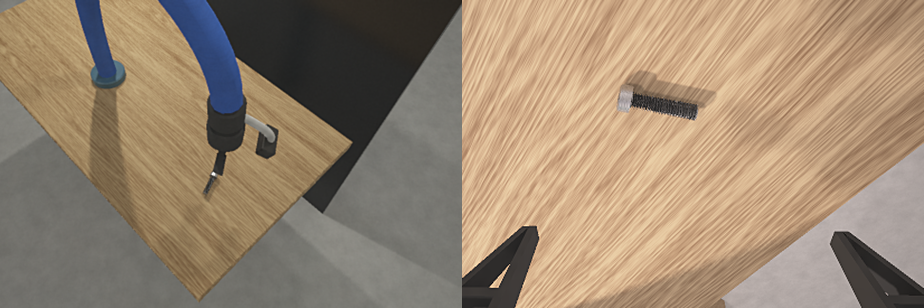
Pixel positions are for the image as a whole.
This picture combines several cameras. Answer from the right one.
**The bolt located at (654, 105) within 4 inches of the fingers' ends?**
No.

